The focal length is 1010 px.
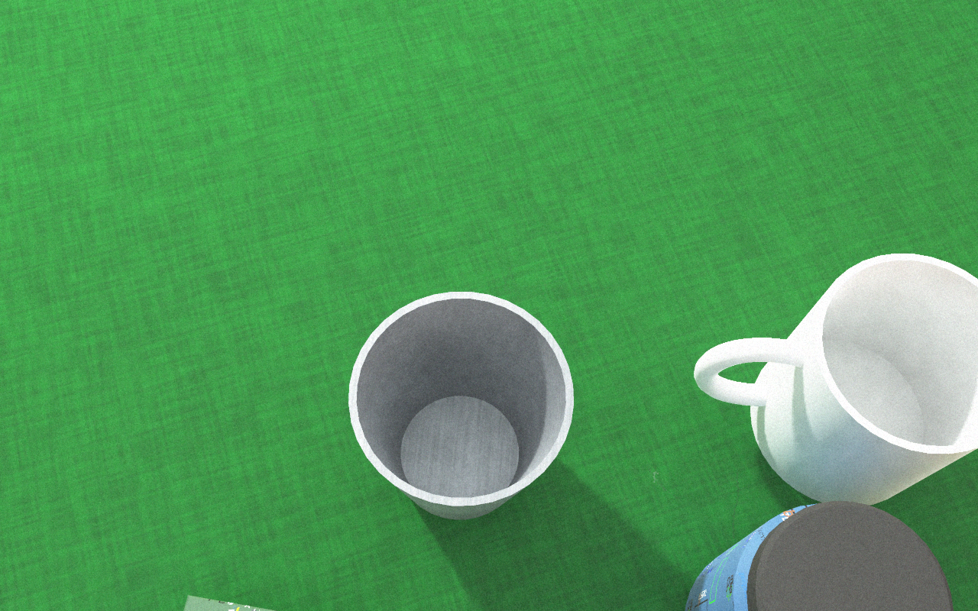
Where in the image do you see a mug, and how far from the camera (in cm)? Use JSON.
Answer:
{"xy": [880, 368], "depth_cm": 48.4}

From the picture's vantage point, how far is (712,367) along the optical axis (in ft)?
1.377

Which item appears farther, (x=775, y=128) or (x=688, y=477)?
(x=775, y=128)

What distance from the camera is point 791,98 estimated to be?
0.549m

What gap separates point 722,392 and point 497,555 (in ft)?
0.403

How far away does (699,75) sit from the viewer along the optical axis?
0.553 meters

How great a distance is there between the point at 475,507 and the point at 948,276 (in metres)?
0.212

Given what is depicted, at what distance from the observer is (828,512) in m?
0.350

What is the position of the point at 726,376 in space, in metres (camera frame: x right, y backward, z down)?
(0.113, -0.484, 0.034)

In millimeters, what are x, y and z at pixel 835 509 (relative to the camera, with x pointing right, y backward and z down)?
(120, -350, 70)

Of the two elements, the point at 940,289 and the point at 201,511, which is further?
the point at 201,511

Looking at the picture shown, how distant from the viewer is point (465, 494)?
453 millimetres

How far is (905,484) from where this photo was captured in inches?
16.73

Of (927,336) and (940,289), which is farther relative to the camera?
(927,336)

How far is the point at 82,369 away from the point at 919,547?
1.196 feet

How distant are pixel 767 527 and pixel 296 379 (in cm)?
22.5

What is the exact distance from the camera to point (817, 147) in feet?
1.762

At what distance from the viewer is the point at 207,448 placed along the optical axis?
46.1cm
